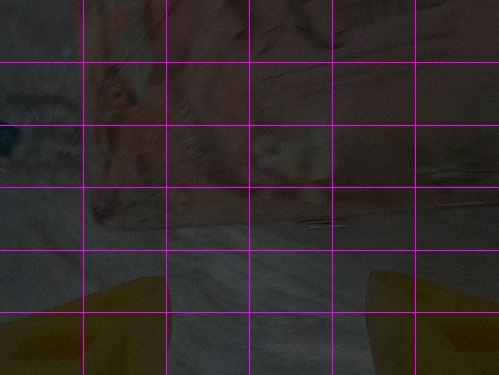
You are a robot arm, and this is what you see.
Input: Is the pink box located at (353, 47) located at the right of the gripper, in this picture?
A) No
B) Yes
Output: B
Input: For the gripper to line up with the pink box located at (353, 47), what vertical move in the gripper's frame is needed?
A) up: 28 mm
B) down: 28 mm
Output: A
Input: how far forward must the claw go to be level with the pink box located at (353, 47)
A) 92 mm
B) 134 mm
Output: A
